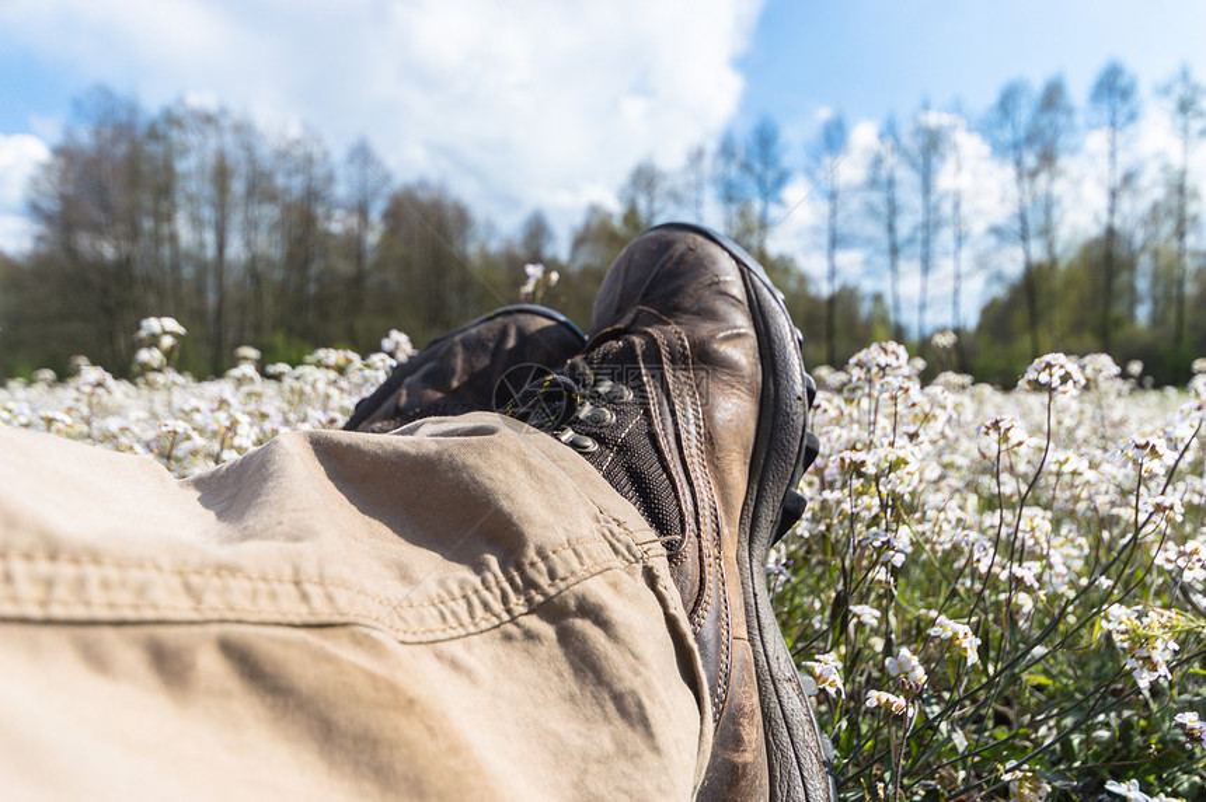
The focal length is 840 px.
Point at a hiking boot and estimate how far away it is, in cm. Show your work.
Pixel: (470, 369)
Edge pixels: (344, 425), (571, 324)
Span in pixels = sqrt((571 - 344)^2 + (425 - 324)^2) = 248 px
Actual span ≈ 14.9 cm
Distance = focal length * actual span / span in pixels = 840 * 14.9 / 248 = 50.5 cm
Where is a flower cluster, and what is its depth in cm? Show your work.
Pixel: (1144, 640)
Edge pixels: (1121, 605), (1167, 679)
Span in pixels = sqrt((1167 - 1121)^2 + (679 - 605)^2) = 87 px
Actual span ≈ 3.4 cm
Distance = focal length * actual span / span in pixels = 840 * 3.4 / 87 = 32.8 cm
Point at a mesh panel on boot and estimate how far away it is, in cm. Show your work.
Pixel: (634, 435)
Edge pixels: (609, 342), (671, 550)
Span in pixels = sqrt((671 - 609)^2 + (550 - 342)^2) = 217 px
Actual span ≈ 8.5 cm
Distance = focal length * actual span / span in pixels = 840 * 8.5 / 217 = 32.9 cm
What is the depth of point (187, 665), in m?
0.163
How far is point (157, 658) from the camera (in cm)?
16.2
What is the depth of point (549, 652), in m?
0.213
